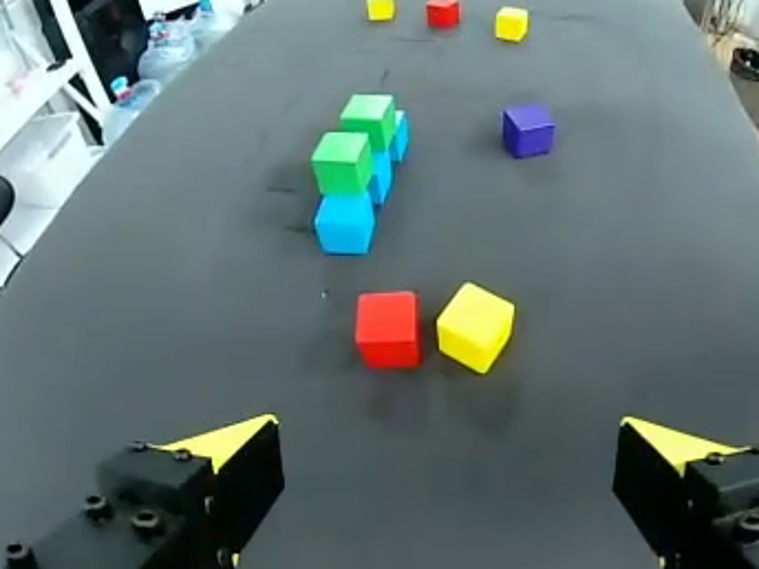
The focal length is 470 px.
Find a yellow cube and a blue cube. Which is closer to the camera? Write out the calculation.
Yellow cube: pixel (473, 327), depth ≈ 22.9 cm
Blue cube: pixel (345, 221), depth ≈ 28.1 cm
Depths: 22.9 < 28.1
Closer to the camera: yellow cube
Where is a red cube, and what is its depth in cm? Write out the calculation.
Position in the image: (389, 331)
Endpoints: (388, 294), (388, 367)
Span in pixels = 367 − 294 = 73 px
Real span ≈ 3.9 cm
Distance from the camera = focal length × real span ÷ span in pixels = 470 × 3.9 ÷ 73 = 25.1 cm
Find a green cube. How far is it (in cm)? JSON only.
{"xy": [345, 155], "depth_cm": 27.4}
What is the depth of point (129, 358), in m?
0.252
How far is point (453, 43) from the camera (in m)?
0.497
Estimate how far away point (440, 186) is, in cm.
34.0
